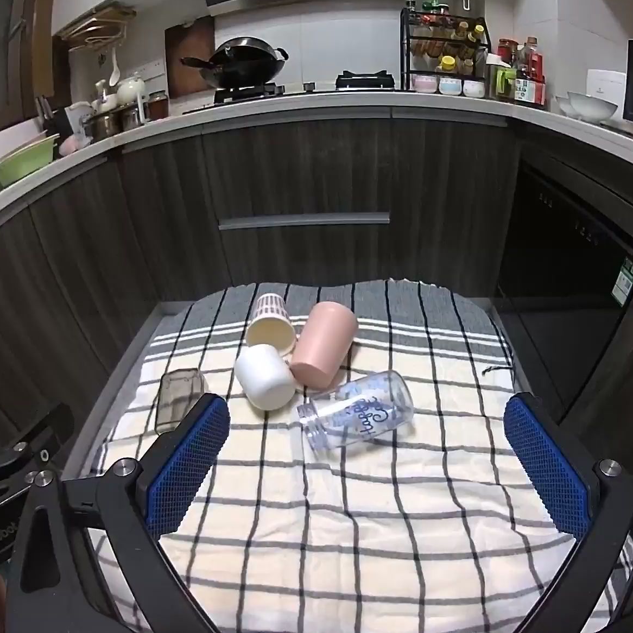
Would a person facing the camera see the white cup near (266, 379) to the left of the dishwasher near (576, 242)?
No
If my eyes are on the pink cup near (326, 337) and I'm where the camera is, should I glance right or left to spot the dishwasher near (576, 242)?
Right
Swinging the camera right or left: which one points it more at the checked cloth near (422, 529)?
Right
